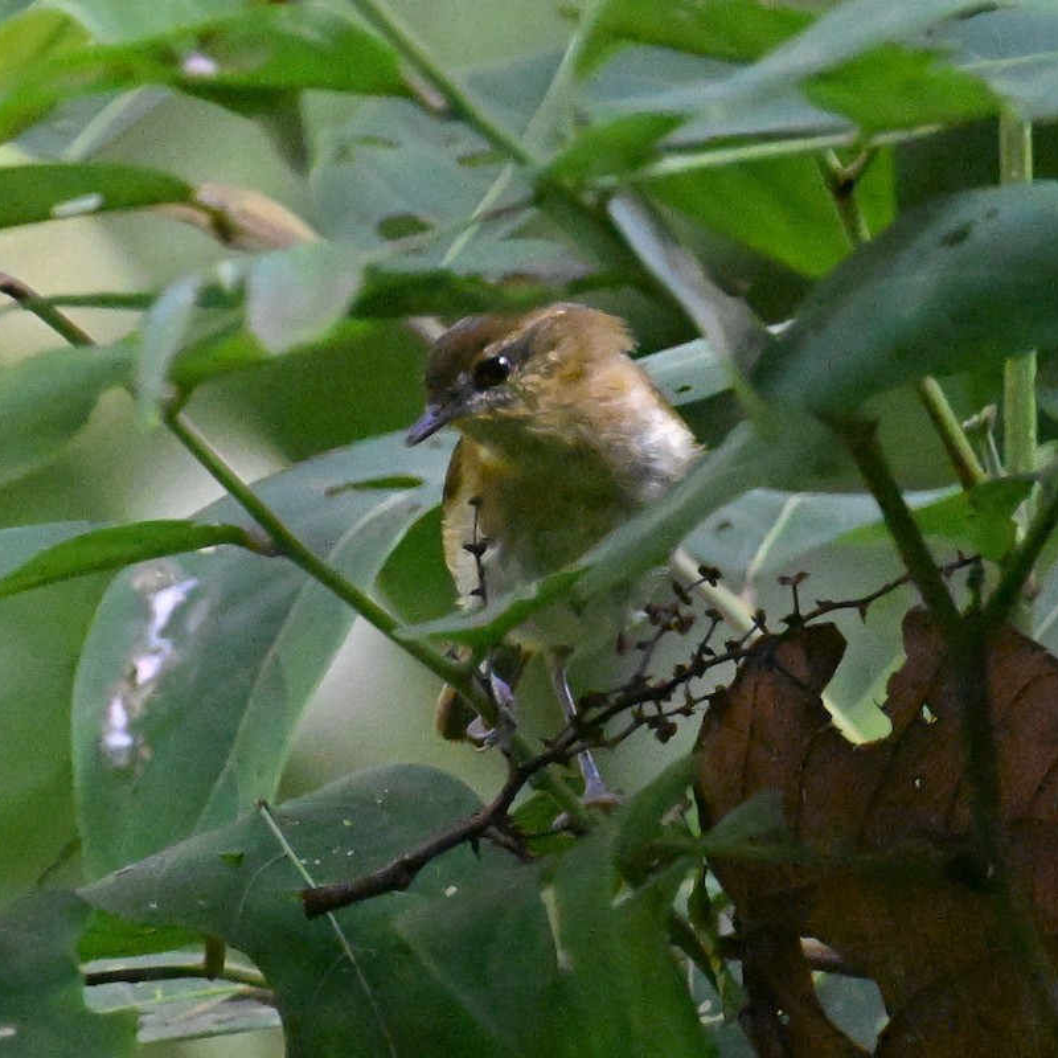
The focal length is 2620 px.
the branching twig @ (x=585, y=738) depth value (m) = 0.43
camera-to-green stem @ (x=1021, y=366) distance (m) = 0.45
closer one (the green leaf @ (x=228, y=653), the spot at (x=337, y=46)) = spot at (x=337, y=46)
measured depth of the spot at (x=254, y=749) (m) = 0.46
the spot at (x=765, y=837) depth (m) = 0.38
